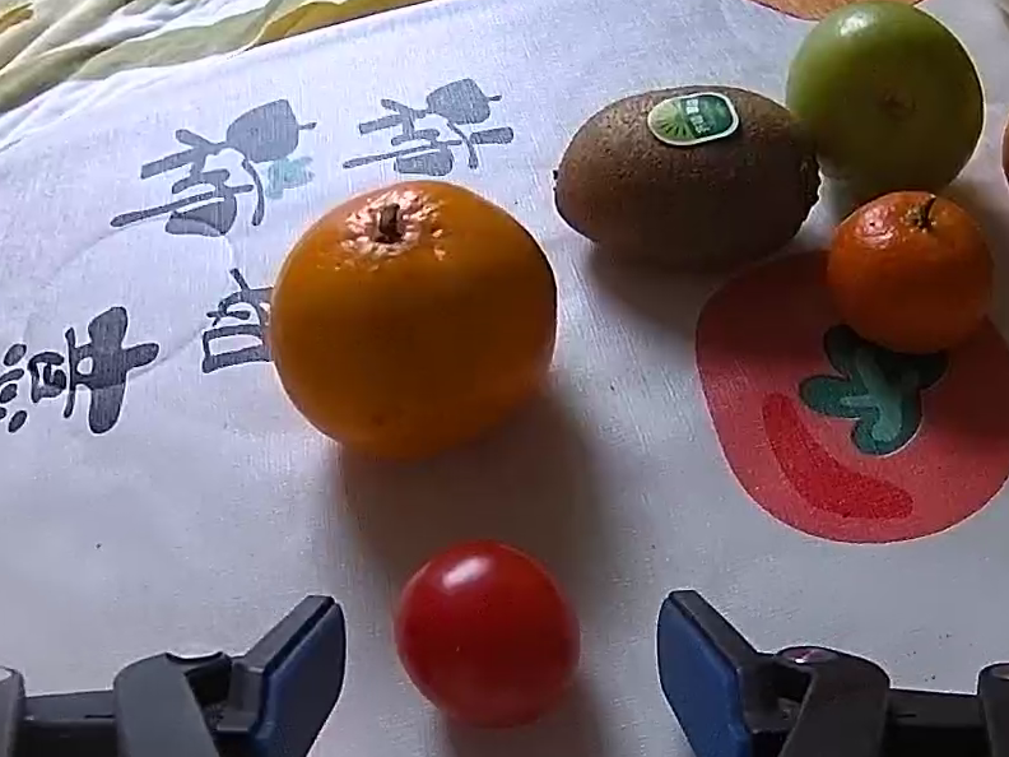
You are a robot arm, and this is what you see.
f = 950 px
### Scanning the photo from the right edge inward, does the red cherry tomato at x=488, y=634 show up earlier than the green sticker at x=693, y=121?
No.

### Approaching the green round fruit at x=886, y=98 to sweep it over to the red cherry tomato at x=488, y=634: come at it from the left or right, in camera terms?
Right.

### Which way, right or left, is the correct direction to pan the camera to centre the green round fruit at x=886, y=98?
Right.

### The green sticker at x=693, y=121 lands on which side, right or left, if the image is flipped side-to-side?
Left.

